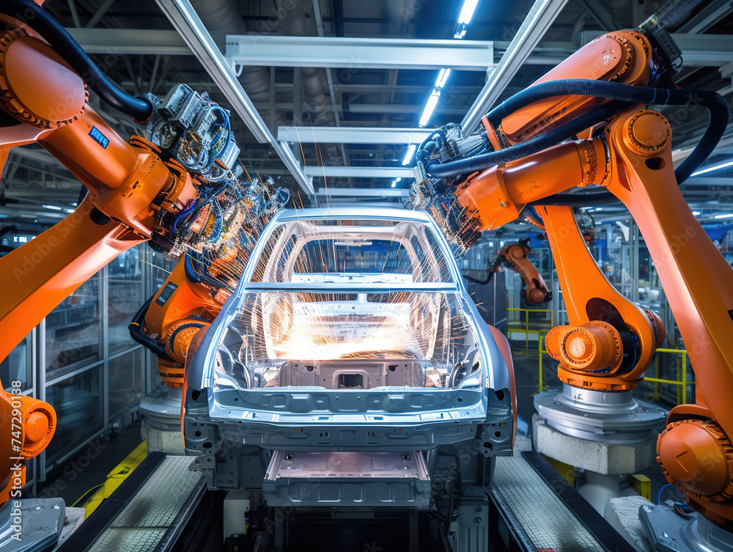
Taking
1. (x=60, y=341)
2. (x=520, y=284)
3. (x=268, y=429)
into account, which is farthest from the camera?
(x=520, y=284)

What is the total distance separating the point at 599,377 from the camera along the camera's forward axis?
10.1 ft

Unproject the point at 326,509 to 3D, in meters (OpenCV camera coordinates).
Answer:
(-0.29, 1.70, 2.79)

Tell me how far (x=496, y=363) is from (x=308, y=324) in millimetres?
2179

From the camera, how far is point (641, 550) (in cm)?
232

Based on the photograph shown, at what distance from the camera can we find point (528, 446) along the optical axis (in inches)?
144

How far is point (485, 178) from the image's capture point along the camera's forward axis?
2873mm

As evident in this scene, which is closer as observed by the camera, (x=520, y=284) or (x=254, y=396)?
(x=254, y=396)

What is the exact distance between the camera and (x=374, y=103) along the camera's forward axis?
571cm

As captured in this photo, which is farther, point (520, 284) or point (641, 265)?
point (520, 284)

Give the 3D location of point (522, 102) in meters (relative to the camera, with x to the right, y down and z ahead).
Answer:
(1.02, -1.14, 2.52)

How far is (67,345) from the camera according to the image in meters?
4.62

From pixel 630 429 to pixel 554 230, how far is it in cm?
170

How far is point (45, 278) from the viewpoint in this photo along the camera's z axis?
2018 millimetres

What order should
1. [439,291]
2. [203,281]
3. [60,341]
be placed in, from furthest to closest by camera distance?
[60,341] > [203,281] > [439,291]

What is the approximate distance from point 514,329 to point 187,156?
33.5 ft

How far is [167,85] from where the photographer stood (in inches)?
173

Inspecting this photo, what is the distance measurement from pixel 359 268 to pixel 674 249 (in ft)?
20.9

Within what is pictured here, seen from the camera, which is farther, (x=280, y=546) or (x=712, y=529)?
(x=280, y=546)

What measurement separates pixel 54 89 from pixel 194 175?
1.29 m

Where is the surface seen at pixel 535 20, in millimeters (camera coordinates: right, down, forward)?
(973, -1474, 2209)

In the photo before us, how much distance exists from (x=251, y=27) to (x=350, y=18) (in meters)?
1.25

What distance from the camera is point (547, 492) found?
2.83 meters
